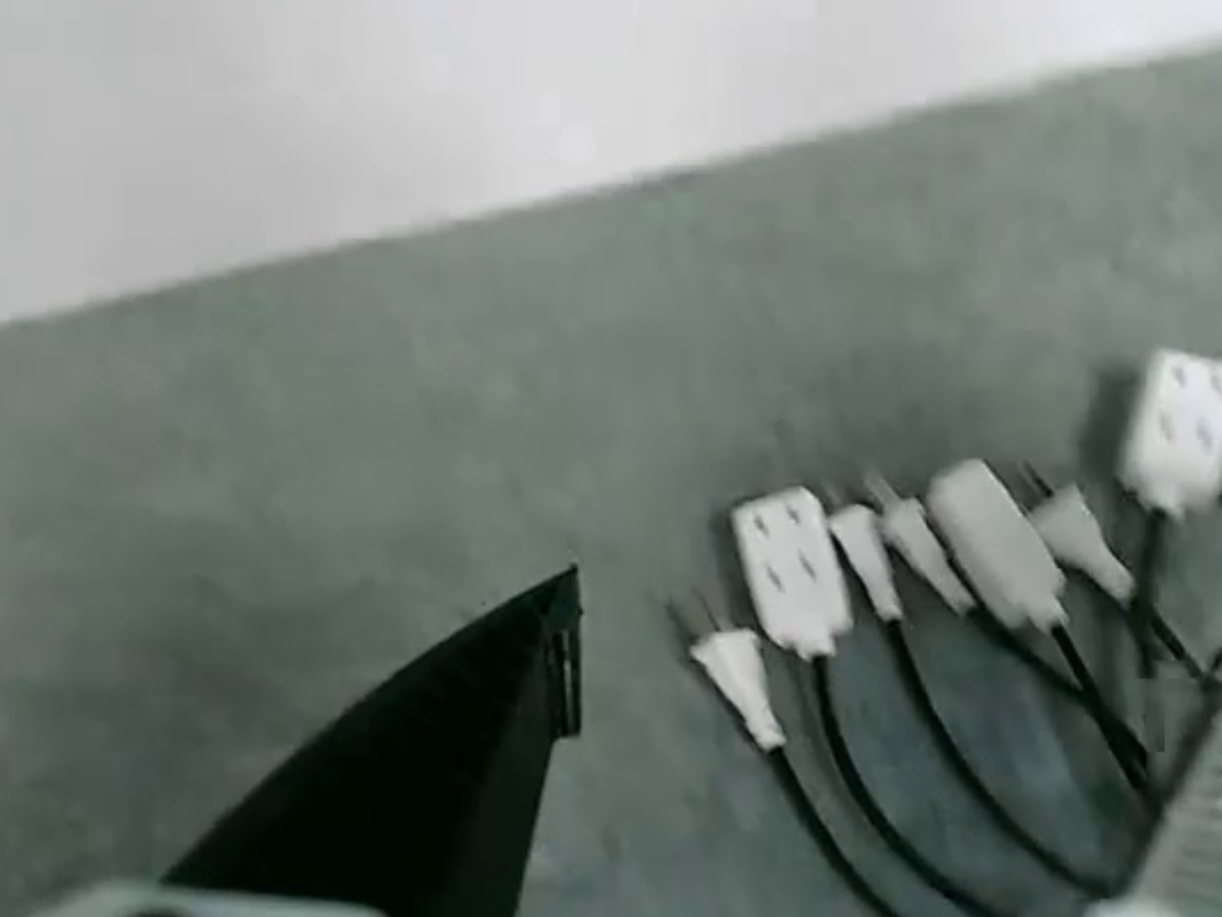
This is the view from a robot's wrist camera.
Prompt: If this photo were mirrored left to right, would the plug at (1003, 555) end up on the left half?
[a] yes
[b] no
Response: a

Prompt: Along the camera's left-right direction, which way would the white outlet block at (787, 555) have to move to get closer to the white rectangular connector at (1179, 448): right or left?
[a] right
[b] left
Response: a

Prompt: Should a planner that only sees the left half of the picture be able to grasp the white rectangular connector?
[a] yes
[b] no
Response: b

